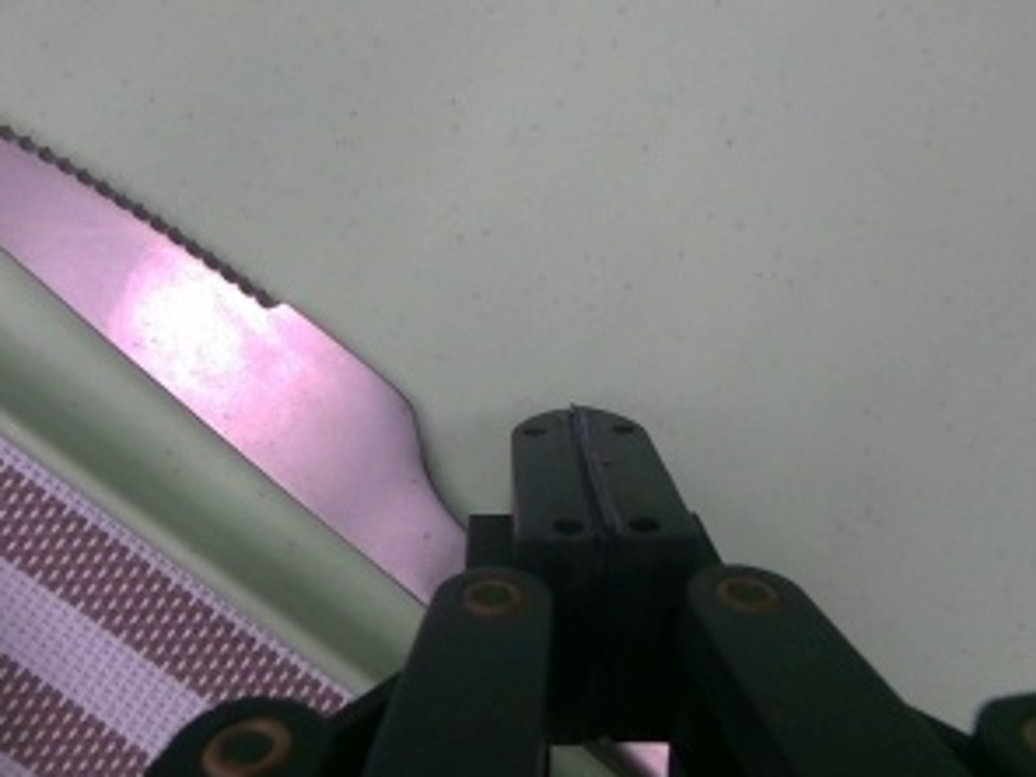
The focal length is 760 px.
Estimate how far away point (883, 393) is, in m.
0.117
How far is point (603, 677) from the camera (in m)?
0.078
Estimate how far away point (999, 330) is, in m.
0.118
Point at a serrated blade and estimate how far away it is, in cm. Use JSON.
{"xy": [278, 386], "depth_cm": 11.4}
